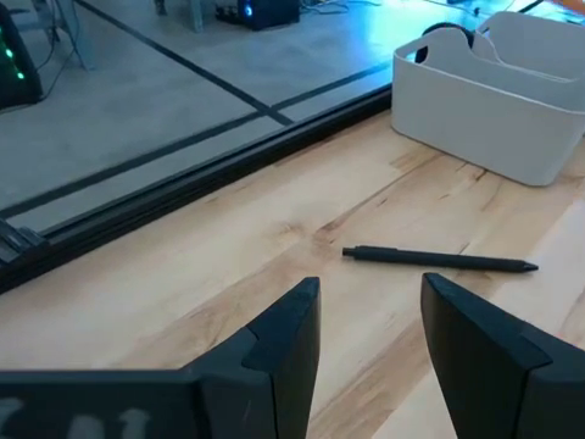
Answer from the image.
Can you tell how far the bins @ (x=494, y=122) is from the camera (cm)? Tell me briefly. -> The bins @ (x=494, y=122) has a depth from the camera of 33.8 centimetres.
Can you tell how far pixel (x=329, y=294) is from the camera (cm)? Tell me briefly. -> Pixel (x=329, y=294) has a depth from the camera of 26.6 centimetres.
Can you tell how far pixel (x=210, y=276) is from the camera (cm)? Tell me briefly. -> Pixel (x=210, y=276) has a depth from the camera of 28.1 centimetres.
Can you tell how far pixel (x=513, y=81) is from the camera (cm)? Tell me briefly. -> Pixel (x=513, y=81) has a depth from the camera of 42.8 centimetres.
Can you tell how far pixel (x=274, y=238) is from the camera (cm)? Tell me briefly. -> Pixel (x=274, y=238) has a depth from the camera of 30.8 centimetres.
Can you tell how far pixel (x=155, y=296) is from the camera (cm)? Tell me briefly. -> Pixel (x=155, y=296) has a depth from the camera of 26.8 centimetres.
